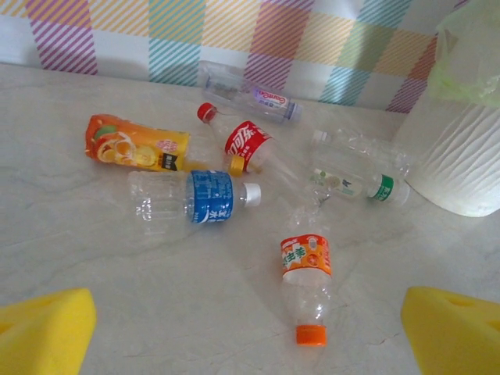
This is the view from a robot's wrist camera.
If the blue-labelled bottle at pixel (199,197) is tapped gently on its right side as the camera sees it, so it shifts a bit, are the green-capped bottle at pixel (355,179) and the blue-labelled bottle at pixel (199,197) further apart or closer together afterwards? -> further apart
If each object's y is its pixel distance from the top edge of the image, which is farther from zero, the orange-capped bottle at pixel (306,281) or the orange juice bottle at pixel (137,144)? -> the orange-capped bottle
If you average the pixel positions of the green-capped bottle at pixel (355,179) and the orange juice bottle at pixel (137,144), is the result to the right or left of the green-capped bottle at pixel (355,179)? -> left
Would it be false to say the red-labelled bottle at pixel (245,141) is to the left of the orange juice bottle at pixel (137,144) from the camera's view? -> yes
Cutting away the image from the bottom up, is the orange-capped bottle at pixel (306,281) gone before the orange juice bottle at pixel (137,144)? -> yes
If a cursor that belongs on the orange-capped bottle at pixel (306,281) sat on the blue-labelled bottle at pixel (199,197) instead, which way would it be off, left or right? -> left
